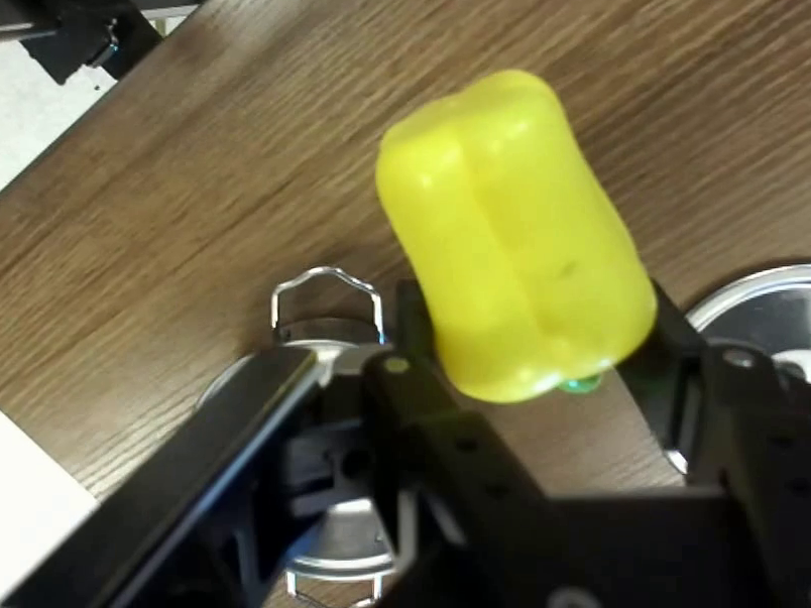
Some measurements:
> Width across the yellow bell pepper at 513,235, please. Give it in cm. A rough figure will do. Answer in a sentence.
The real-world width of the yellow bell pepper at 513,235 is close to 4 cm.
